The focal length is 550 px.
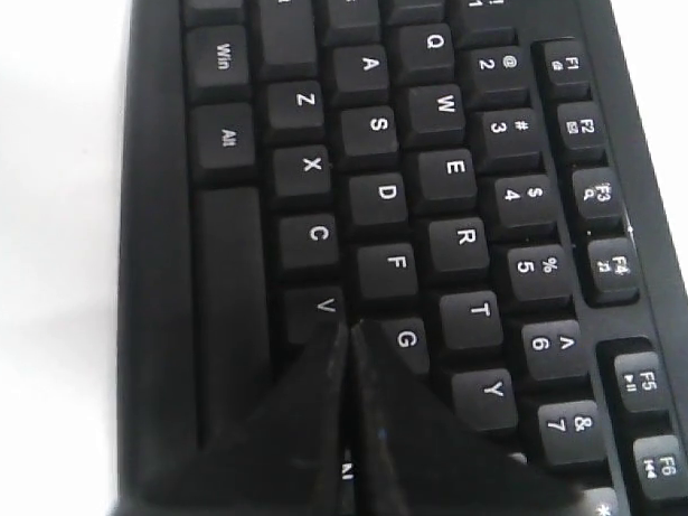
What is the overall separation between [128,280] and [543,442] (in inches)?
4.25

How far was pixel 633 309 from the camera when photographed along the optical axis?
0.14 metres

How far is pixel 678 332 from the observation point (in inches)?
5.48

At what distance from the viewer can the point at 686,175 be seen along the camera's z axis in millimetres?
165

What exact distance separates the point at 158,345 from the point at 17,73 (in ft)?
0.31

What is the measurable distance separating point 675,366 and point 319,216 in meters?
0.09

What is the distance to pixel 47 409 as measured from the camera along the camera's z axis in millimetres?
143

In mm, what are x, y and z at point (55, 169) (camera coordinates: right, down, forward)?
(-82, -25, 157)

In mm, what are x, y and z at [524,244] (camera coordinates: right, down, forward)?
(46, -3, 140)

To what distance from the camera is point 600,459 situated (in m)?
0.13

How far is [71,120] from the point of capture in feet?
0.53

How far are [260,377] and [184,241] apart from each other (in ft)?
0.13

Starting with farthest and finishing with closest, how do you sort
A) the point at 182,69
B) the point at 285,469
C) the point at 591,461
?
1. the point at 182,69
2. the point at 591,461
3. the point at 285,469

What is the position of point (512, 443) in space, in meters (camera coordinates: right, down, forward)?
(0.039, 0.043, 0.131)

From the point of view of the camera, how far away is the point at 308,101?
146 mm

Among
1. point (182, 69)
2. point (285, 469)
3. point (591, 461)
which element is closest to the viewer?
point (285, 469)

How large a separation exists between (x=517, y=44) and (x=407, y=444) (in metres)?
0.12

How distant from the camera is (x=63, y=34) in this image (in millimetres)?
166

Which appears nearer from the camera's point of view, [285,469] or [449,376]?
[285,469]

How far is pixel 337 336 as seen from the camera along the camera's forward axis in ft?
0.35

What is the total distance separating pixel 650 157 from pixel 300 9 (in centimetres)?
10.3

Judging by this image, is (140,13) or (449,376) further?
(140,13)

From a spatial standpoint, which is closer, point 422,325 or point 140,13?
point 422,325
